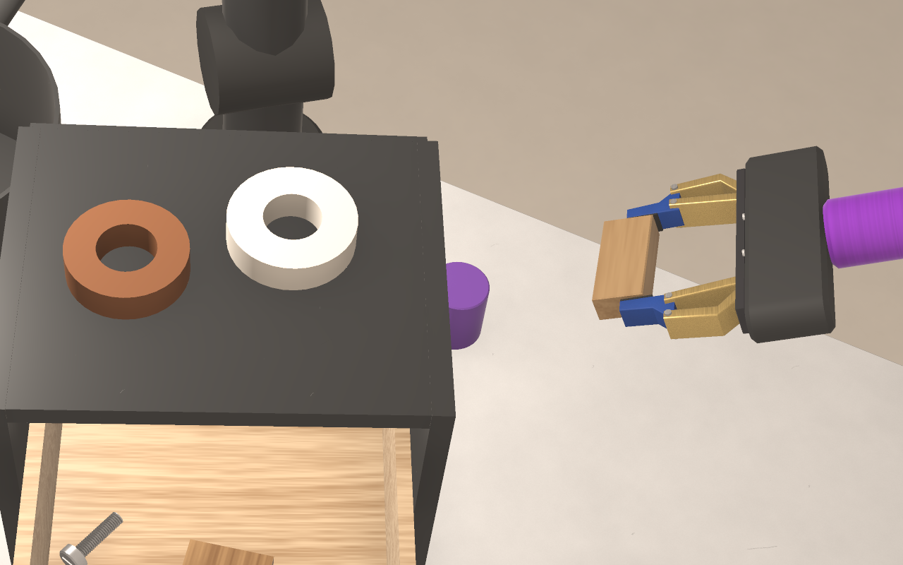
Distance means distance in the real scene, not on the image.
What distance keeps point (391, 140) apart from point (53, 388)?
25.0 centimetres

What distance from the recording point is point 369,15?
2.341m

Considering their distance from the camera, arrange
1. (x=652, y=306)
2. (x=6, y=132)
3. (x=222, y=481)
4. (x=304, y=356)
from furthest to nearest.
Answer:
(x=6, y=132), (x=652, y=306), (x=222, y=481), (x=304, y=356)

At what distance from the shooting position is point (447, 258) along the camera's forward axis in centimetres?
120.8

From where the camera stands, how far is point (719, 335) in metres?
1.040

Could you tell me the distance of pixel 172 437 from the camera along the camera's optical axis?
0.954 m

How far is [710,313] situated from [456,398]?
0.643 ft

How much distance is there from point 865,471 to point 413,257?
39.4cm

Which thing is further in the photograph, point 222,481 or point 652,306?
point 652,306

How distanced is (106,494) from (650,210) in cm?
41.2

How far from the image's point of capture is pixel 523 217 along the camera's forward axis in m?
1.239

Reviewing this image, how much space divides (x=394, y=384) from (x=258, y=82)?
1.023ft

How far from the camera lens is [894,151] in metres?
2.293

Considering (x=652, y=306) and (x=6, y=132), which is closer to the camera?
(x=652, y=306)

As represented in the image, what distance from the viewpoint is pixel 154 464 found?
0.943m

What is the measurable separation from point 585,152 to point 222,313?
1387mm

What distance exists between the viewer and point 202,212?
3.040 ft

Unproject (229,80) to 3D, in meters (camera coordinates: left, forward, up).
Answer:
(0.145, 1.095, 0.132)

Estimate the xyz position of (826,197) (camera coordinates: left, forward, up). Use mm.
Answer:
(-242, 1083, 55)

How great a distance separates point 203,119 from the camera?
1.263 meters

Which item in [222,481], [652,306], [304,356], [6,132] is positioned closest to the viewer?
[304,356]

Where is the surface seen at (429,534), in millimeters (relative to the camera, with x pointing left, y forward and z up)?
(12, 961, -144)

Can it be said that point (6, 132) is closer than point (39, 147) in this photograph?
No
